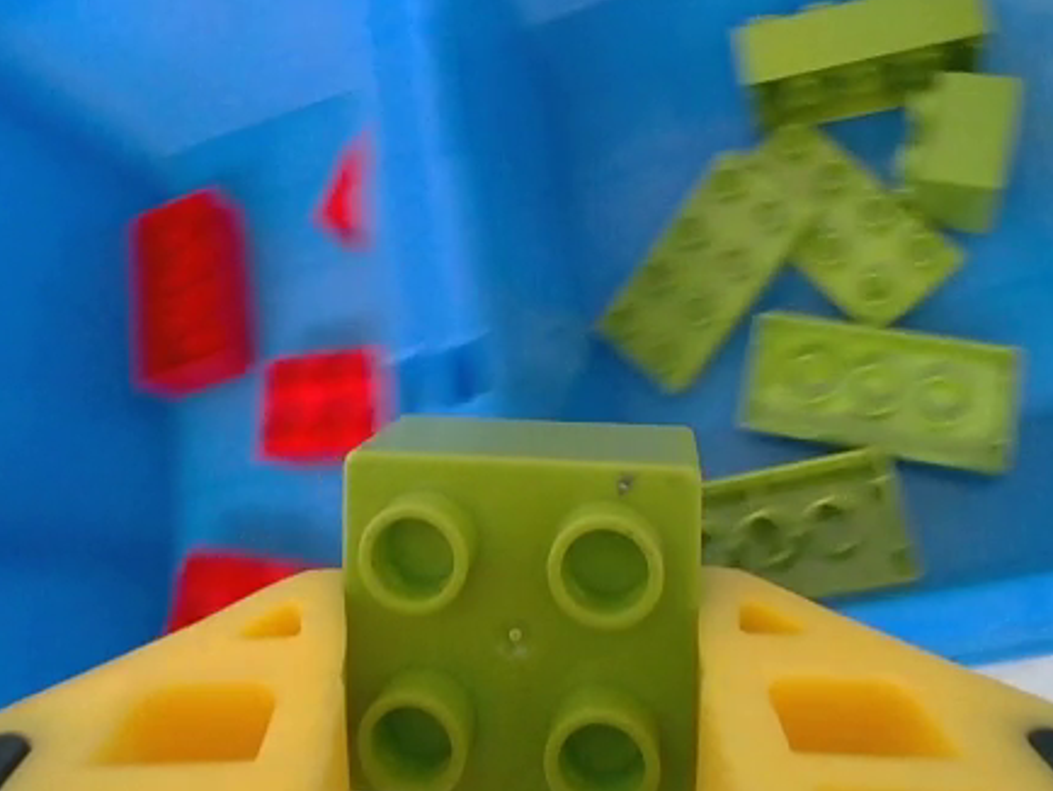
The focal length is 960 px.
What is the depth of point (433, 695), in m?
0.078
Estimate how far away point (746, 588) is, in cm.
8.3
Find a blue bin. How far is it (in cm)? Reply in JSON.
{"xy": [396, 171], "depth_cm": 19.9}
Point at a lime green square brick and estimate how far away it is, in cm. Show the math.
Pixel: (522, 619)
Edges: (346, 613), (698, 627)
Apparent size = √((698 - 346)² + (627 - 613)²) = 352 px
True size ≈ 3.0 cm
Distance = focal length · true size / apparent size = 960 · 3.0 / 352 = 8.2 cm
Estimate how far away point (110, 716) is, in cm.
6.5
